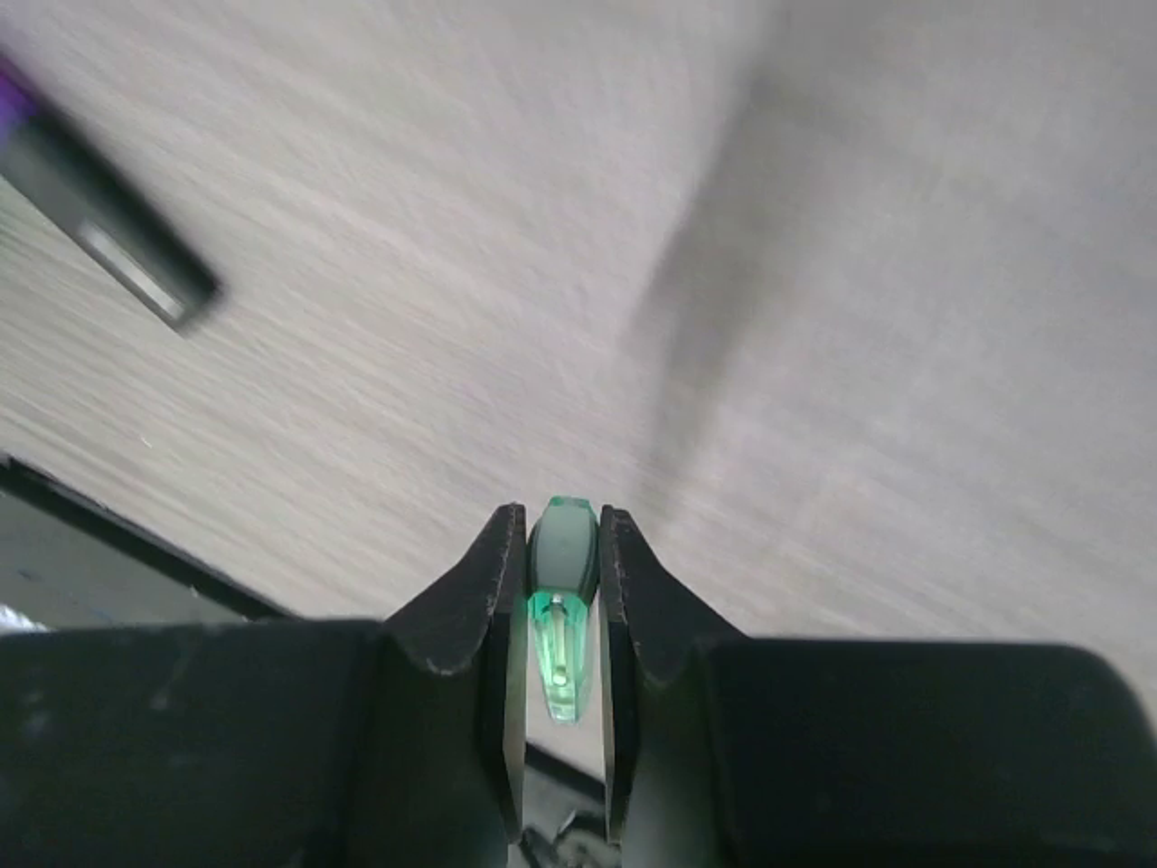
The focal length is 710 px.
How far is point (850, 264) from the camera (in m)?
0.17
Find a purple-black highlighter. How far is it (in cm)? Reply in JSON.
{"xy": [112, 239], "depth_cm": 21.9}
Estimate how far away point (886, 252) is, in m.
0.17
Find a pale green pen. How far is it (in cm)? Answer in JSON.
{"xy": [563, 606], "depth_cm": 13.0}
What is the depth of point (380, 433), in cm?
24.9
